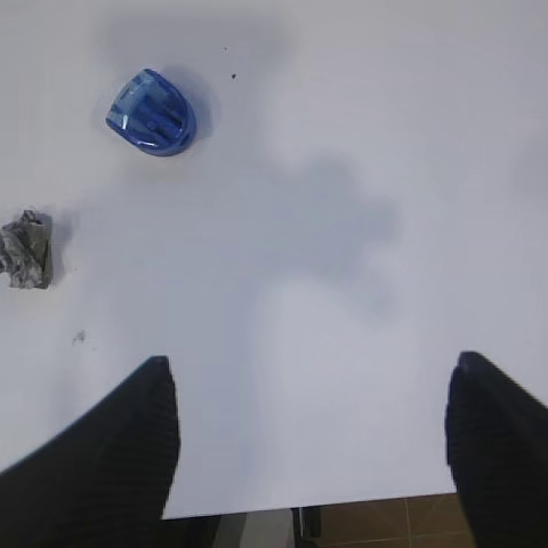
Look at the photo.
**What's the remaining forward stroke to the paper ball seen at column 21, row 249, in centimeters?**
15 centimeters

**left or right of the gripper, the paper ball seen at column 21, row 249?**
left

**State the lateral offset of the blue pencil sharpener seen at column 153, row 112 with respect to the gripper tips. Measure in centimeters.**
7 centimeters to the left

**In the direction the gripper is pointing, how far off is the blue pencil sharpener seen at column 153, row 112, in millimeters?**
187 millimeters

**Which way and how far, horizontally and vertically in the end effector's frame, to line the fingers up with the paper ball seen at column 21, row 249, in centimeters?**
14 centimeters to the left; 4 centimeters down

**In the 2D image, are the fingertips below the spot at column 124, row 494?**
no

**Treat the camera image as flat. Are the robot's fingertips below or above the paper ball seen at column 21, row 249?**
below

